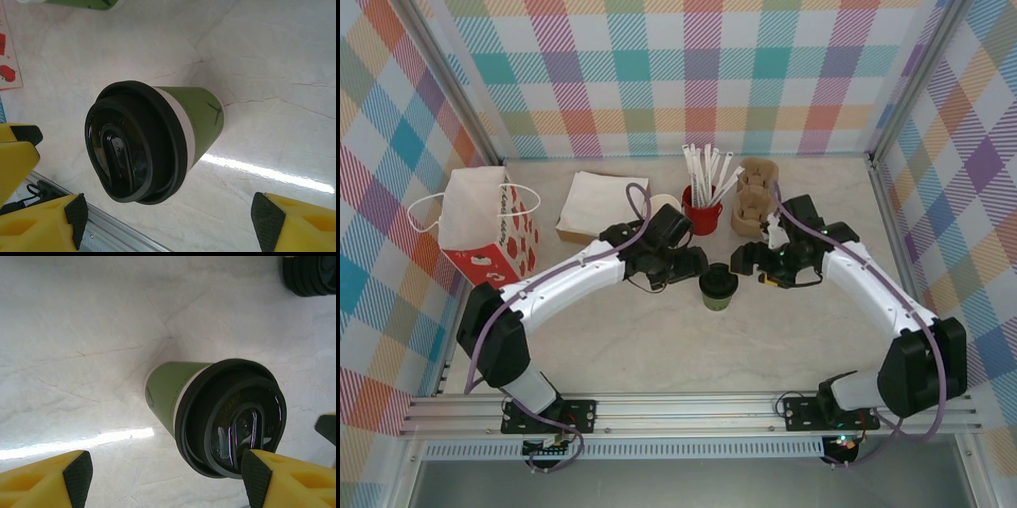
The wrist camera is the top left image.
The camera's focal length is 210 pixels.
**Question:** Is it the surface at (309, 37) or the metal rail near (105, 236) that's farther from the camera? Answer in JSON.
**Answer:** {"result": "metal rail near (105, 236)"}

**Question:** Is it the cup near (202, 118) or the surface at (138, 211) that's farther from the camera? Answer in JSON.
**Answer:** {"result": "surface at (138, 211)"}

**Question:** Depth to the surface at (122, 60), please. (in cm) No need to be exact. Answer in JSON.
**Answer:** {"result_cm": 28}

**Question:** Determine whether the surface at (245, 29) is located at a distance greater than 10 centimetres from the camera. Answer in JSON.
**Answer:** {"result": true}

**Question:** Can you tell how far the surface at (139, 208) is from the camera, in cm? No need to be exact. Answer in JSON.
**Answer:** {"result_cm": 34}

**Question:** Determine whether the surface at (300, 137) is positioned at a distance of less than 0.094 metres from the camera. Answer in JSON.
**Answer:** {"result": false}

